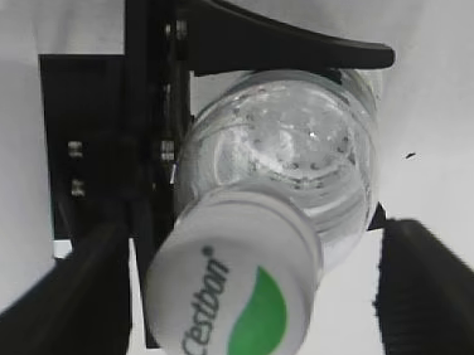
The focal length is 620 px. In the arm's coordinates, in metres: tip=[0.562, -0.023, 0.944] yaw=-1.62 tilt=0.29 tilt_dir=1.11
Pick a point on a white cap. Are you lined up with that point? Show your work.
White cap: at (232, 275)
Going straight down, the gripper lands at: (257, 267)
Error right in the picture ≈ -0.002 m
Error up in the picture ≈ 0.004 m
Picture right, in the arm's axes = (cos(yaw), sin(yaw)) = (cos(-1.62), sin(-1.62)) = (-0.049, -0.999)
Picture up, in the arm's axes = (-sin(yaw), cos(yaw)) = (0.999, -0.049)
Move = error right × picture right + error up × picture up = -0.002 × (-0.049, -0.999) + 0.004 × (0.999, -0.049) = (0.004, 0.002) m
Target = tip + move = (0.562, -0.023) + (0.004, 0.002) = (0.566, -0.021) m
Length of the move = √(0.004² + 0.002²) = 0.004 m
Lined up (within 0.02 m)? 0.004 < 0.02, so yes
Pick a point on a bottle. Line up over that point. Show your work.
Bottle: at (277, 168)
Going straight down, the gripper lands at: (257, 267)
Error right in the picture ≈ -0.005 m (measured parallel to the ground, though from here the point appears right of the landing spot)
Error up in the picture ≈ 0.005 m
Picture right, in the arm's axes = (cos(yaw), sin(yaw)) = (cos(-1.62), sin(-1.62)) = (-0.049, -0.999)
Picture up, in the arm's axes = (-sin(yaw), cos(yaw)) = (0.999, -0.049)
Move = error right × picture right + error up × picture up = -0.005 × (-0.049, -0.999) + 0.005 × (0.999, -0.049) = (0.005, 0.005) m
Target = tip + move = (0.562, -0.023) + (0.005, 0.005) = (0.567, -0.018) m
Length of the move = √(0.005² + 0.005²) = 0.007 m
Lined up to begin with (within 0.02 m)? 0.007 < 0.02, so yes
